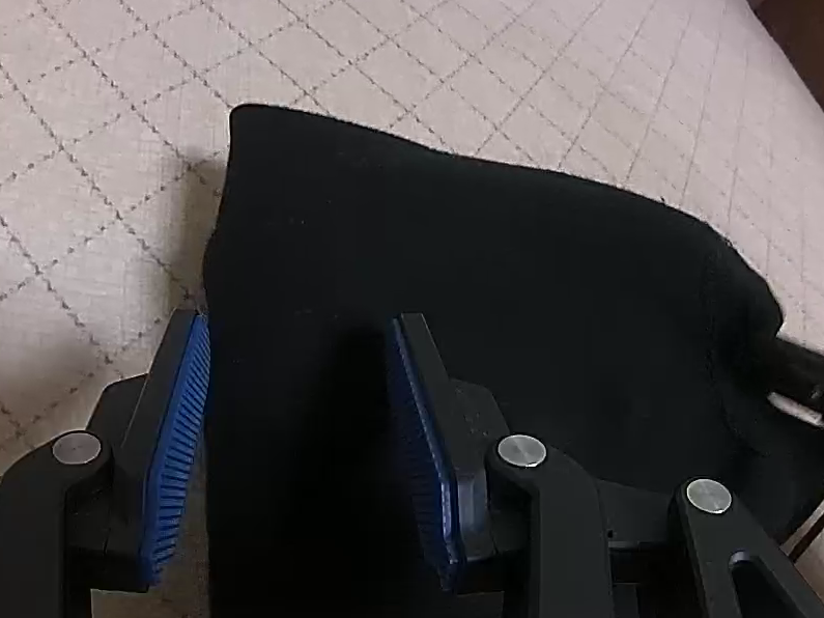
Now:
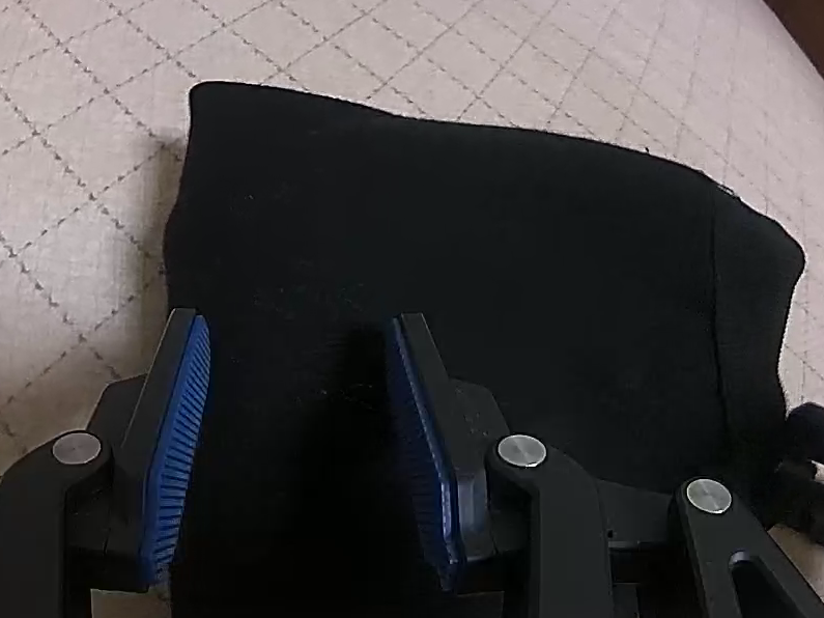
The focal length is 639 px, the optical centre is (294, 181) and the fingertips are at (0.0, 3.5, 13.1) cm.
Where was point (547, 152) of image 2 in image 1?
[561, 191]
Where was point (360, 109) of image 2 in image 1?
[383, 137]
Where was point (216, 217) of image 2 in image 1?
[247, 241]
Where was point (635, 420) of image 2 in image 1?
[648, 458]
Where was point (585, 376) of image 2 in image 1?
[604, 416]
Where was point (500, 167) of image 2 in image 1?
[516, 201]
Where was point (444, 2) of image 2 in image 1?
[466, 30]
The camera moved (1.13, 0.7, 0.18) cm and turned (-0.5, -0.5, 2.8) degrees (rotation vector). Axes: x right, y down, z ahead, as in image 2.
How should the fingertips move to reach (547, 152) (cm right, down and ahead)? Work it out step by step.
Match in image 1: (561, 191)
Lens distortion: too large to triangulate
Estimated depth ≈ 17.5 cm
Right of the camera ≈ 7.3 cm
Down from the camera ≈ -0.8 cm
Offset = (right, down, depth) - fingertips = (7.3, -0.8, 17.5) - (0.0, 3.5, 13.1) = (7.3, -4.3, 4.4) cm
Would the fingertips close on that exact spot? no
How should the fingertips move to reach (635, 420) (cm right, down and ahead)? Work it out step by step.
Match in image 1: (648, 458)
Lens distortion: too large to triangulate
Estimated depth ≈ 13.9 cm
Right of the camera ≈ 8.8 cm
Down from the camera ≈ 6.1 cm
Offset = (right, down, depth) - fingertips = (8.8, 6.1, 13.9) - (0.0, 3.5, 13.1) = (8.8, 2.6, 0.8) cm
Would the fingertips close on that exact spot? no
